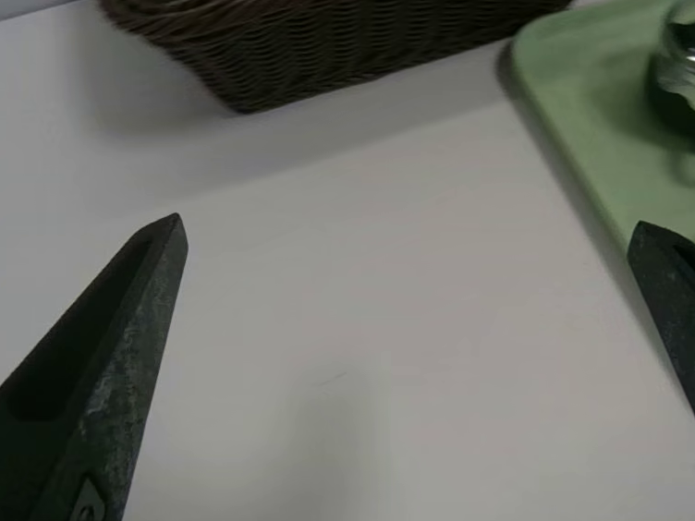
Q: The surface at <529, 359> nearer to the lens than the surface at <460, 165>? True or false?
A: true
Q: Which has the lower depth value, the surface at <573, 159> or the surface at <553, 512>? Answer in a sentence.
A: For the surface at <573, 159> versus the surface at <553, 512>, closer to the camera is the surface at <553, 512>.
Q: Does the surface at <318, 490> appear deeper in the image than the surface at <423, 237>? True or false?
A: false
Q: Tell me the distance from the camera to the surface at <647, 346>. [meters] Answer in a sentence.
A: The surface at <647, 346> appears at a camera distance of 0.261 meters.
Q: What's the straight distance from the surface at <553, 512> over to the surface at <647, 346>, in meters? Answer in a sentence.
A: The direct distance between the surface at <553, 512> and the surface at <647, 346> works out to 0.084 meters.
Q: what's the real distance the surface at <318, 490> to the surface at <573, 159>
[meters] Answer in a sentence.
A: Taking depth into account, the surface at <318, 490> and the surface at <573, 159> are 0.204 meters apart.
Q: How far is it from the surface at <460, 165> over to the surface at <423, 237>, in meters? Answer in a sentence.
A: The 3D distance between the surface at <460, 165> and the surface at <423, 237> comes to 0.050 meters.
